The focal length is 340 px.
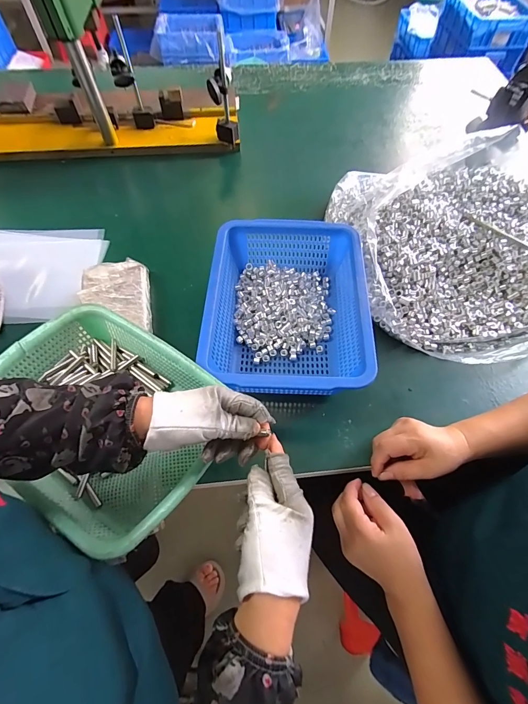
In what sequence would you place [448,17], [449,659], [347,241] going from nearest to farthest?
[449,659] < [347,241] < [448,17]

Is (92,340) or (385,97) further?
(385,97)

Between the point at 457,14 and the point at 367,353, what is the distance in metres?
2.57

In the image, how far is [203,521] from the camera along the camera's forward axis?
1.04 metres

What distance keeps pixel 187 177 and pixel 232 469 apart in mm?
718

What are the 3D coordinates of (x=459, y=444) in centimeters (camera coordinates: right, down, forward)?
(25.2, 12.0, 42.7)

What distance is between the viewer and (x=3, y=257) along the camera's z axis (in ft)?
2.29

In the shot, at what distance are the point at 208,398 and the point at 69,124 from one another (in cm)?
98.5

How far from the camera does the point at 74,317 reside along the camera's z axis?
0.48m

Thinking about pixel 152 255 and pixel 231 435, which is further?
pixel 152 255

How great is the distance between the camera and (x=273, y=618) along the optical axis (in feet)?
0.74

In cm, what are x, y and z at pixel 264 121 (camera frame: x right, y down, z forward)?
(0.4, -61.0, 95.8)

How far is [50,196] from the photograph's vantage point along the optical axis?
2.793 ft

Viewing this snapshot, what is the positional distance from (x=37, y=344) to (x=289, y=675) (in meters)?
0.46

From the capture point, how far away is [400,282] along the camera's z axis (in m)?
0.59

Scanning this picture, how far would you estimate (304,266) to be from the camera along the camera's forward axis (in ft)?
2.09

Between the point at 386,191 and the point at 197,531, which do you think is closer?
the point at 386,191

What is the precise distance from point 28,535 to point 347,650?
1.09m

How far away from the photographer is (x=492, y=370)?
0.55m

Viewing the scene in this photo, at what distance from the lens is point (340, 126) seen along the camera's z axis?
94.3cm

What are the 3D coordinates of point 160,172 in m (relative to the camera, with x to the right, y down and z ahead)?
(-0.247, -0.430, 0.867)

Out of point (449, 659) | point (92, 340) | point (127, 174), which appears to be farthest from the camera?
point (127, 174)

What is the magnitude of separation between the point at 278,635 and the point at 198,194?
2.748ft
